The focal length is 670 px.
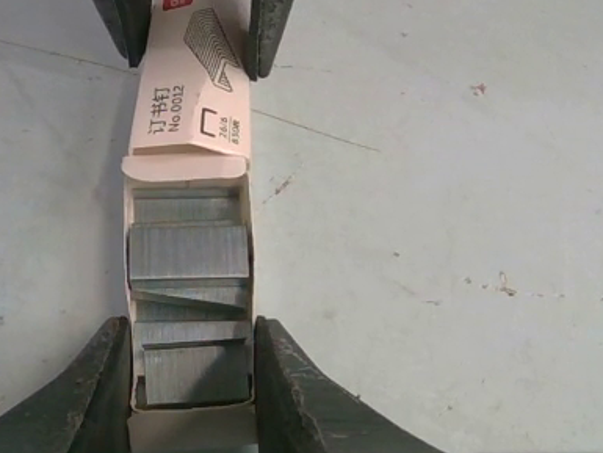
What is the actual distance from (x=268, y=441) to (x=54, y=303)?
0.07 meters

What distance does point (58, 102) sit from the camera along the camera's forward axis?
0.577 feet

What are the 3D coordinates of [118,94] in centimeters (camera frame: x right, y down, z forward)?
(-5.0, -3.6, 17.9)

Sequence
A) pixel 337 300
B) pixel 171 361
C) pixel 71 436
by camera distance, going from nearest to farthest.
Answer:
pixel 71 436 < pixel 171 361 < pixel 337 300

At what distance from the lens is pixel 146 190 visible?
153 mm

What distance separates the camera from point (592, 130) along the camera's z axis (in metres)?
0.19

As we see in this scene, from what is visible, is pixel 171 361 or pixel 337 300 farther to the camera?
pixel 337 300

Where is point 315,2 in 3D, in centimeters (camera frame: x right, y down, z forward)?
(0.3, -6.6, 20.2)

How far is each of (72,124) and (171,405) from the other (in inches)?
3.20

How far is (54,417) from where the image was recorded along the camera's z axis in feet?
0.28

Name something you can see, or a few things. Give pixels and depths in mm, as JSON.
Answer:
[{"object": "printed outer sleeve", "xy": [194, 110], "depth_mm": 152}]

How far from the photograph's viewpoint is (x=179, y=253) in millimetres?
146

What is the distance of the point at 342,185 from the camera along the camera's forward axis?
17.6 centimetres

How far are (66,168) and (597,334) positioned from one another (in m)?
0.14

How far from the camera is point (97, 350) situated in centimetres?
11.7

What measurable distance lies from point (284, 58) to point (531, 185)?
74 mm

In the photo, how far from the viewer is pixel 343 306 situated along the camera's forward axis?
0.531ft

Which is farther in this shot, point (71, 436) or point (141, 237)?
point (141, 237)
